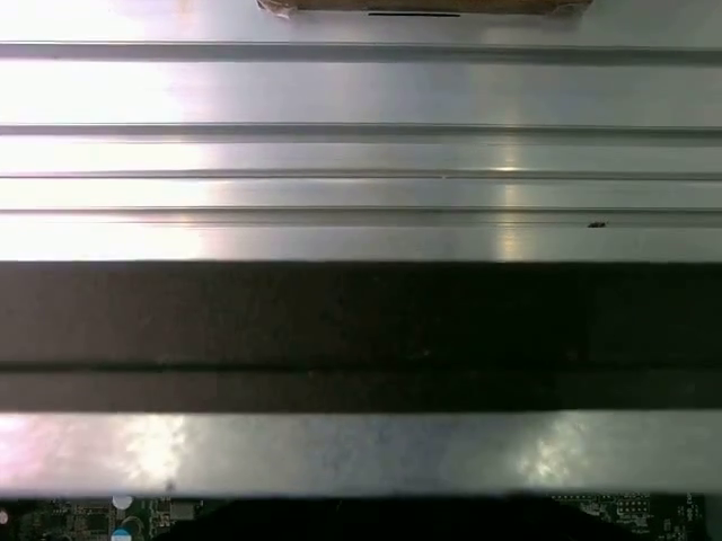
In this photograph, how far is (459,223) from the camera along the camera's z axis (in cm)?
21.6

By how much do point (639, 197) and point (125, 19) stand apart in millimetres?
263

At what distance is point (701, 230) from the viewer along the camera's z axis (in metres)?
0.217

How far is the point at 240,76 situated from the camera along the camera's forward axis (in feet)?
0.702

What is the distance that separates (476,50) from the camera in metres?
0.216

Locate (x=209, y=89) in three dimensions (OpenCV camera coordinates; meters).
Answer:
(-0.072, -0.089, 0.213)

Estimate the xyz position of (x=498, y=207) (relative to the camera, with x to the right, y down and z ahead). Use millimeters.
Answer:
(67, -33, 217)

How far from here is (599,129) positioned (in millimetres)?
217

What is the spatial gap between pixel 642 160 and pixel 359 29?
0.501ft

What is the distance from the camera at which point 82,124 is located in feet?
0.690

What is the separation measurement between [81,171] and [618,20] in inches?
10.68

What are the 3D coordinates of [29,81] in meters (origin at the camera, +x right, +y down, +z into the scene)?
(-0.157, -0.092, 0.211)

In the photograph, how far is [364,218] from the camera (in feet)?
0.711

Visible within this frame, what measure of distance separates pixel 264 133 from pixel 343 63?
5.1cm

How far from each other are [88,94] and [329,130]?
117 millimetres

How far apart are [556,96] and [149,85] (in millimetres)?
197

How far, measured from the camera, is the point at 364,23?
0.703 feet

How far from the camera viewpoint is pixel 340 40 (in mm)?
214
